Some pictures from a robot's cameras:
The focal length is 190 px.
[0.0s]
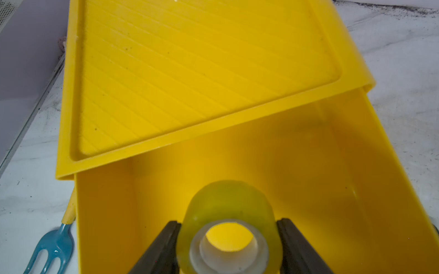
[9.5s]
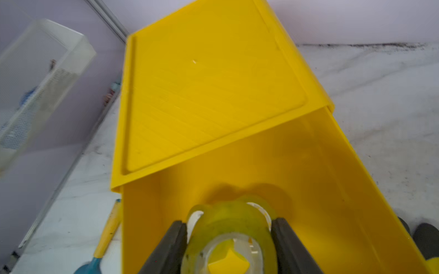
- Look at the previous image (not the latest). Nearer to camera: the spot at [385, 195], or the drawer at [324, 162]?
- the spot at [385, 195]
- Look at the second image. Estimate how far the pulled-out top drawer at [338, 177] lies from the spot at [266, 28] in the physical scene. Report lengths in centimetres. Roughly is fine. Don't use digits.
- fifteen centimetres
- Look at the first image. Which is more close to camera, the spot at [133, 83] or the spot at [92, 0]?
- the spot at [133, 83]
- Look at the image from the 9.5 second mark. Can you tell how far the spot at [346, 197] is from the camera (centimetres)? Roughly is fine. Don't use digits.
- sixteen centimetres
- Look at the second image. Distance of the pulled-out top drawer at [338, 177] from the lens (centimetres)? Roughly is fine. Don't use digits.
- sixteen centimetres
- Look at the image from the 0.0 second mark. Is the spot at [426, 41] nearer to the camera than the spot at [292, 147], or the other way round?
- the spot at [292, 147]
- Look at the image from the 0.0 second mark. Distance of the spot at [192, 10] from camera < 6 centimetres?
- no
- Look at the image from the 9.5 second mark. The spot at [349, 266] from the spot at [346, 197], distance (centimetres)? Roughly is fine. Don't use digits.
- five centimetres
